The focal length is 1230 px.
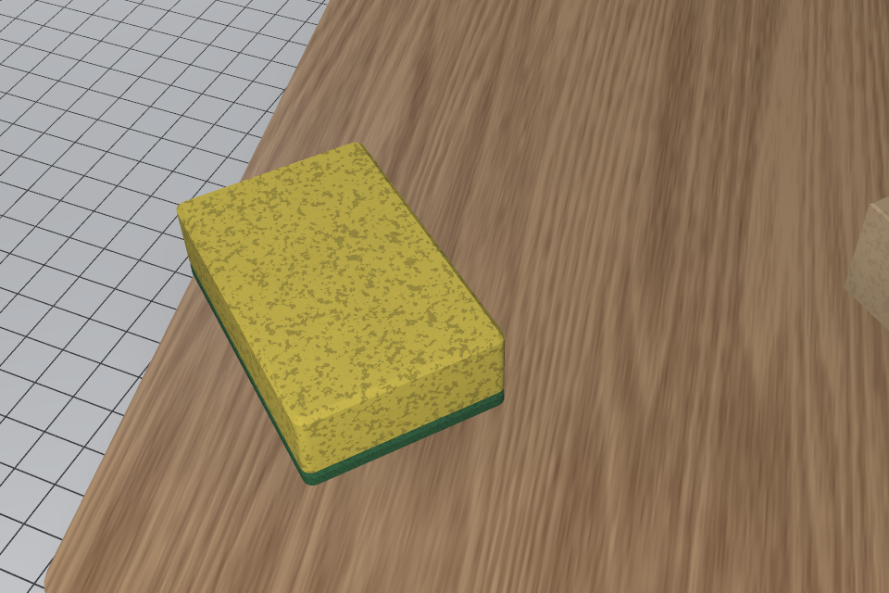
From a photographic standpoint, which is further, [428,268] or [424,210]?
[424,210]

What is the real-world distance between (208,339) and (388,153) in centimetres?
11.8

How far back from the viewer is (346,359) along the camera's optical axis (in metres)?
0.390

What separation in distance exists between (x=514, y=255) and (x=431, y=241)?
0.054 metres

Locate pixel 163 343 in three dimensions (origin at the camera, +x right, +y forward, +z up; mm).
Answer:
(-101, 443, -17)

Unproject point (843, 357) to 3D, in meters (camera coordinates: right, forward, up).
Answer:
(0.139, 0.430, -0.021)

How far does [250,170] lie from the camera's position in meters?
0.506

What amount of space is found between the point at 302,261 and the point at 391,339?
0.157 ft

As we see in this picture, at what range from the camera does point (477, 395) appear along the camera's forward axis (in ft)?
1.339

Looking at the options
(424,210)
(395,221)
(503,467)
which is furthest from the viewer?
(424,210)

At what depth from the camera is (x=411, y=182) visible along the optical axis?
1.636 feet

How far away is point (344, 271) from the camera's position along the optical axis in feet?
1.366

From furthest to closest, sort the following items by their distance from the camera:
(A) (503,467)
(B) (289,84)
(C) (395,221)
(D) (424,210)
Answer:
(B) (289,84) → (D) (424,210) → (C) (395,221) → (A) (503,467)

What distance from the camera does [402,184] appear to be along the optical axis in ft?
1.633

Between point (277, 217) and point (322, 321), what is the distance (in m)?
0.054

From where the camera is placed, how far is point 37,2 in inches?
23.60

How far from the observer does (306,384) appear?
0.383 m

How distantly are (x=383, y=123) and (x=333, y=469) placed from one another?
18.2cm

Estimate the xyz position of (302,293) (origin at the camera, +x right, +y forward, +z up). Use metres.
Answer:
(-0.047, 0.410, 0.001)

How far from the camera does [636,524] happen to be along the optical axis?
386mm

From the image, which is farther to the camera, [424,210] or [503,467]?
[424,210]
